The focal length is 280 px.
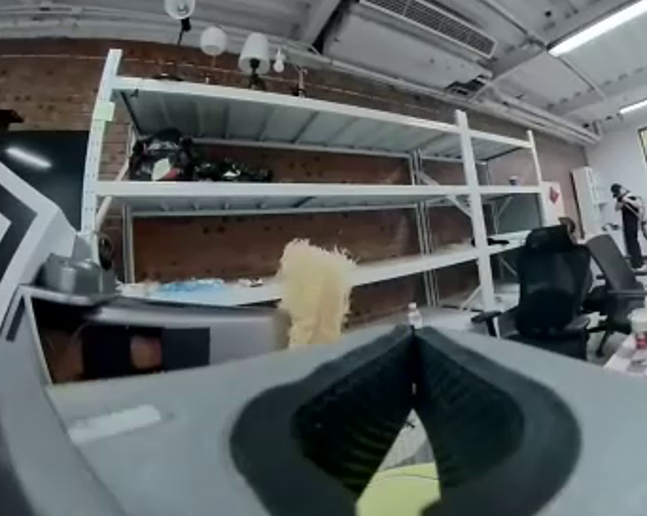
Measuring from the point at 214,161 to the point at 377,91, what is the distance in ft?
5.402

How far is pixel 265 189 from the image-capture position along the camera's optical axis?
3.907ft

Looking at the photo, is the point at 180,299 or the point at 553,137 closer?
the point at 180,299

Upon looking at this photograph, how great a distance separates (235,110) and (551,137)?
4.650 metres

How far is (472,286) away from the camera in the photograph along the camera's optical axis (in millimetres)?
2463

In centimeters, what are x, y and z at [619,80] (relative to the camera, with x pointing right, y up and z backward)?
(388.0, 220.2, -194.4)

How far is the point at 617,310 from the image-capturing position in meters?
1.200

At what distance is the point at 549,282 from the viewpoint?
1.436 metres

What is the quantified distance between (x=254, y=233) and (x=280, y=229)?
0.166 meters

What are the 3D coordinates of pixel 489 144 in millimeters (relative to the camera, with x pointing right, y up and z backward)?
(1320, 888, -1908)

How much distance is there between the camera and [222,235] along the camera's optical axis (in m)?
1.771

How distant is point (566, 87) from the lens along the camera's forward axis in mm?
2408

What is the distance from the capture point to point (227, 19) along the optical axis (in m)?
1.737

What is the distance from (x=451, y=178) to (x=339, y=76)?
1.359 m

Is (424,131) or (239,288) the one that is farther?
(424,131)

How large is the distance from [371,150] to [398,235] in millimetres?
701

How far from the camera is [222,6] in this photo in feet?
5.227

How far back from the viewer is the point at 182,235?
170.1cm

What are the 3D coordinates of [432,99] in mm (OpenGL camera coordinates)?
(1006, 1531, -2330)

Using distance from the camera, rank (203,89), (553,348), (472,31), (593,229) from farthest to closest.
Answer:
(593,229) > (472,31) > (553,348) > (203,89)

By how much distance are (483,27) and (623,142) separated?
14.276ft

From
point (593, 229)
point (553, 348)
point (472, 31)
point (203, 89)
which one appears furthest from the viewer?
point (593, 229)

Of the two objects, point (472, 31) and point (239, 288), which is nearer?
point (239, 288)
